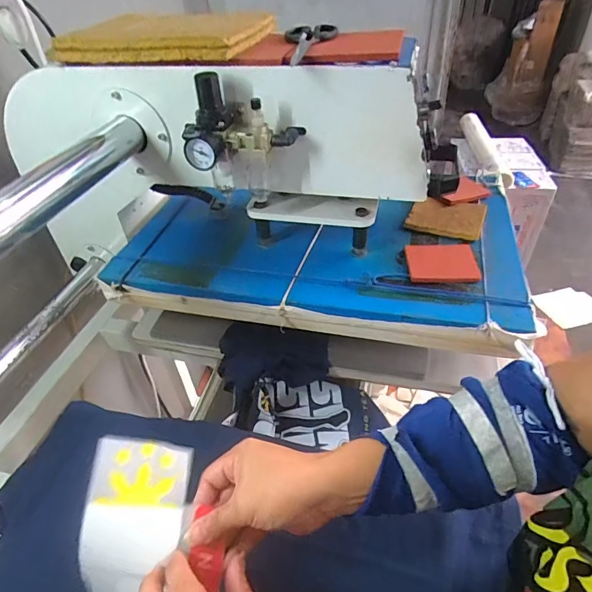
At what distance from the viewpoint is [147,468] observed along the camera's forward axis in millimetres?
357

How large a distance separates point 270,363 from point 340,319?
0.425 feet

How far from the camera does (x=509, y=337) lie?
19.73 inches

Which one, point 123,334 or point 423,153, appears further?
point 123,334

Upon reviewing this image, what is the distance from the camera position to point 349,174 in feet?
1.799

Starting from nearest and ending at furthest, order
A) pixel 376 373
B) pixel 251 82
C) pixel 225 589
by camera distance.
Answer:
pixel 225 589, pixel 251 82, pixel 376 373

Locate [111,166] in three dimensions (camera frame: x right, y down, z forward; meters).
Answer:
(-0.270, -0.190, 0.610)

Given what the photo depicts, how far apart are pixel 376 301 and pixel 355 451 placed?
246mm

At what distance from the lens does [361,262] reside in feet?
2.004

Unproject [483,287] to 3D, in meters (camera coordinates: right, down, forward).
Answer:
(0.248, -0.012, 0.552)

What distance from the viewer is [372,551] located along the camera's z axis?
430 mm

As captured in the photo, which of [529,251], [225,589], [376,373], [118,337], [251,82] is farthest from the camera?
[529,251]

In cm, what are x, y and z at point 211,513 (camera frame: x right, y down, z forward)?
(-7.0, 18.1, 34.8)

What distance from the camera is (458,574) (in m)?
0.421

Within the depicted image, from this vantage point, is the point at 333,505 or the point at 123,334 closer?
the point at 333,505

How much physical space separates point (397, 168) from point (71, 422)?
22.09 inches

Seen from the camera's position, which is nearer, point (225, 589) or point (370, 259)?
point (225, 589)

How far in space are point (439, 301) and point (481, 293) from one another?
5.7 cm

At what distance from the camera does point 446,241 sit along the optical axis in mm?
644

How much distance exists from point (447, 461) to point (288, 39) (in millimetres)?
530

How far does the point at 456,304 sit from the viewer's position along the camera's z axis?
21.00 inches

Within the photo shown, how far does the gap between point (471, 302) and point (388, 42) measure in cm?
36.2

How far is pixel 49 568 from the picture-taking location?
45.9cm
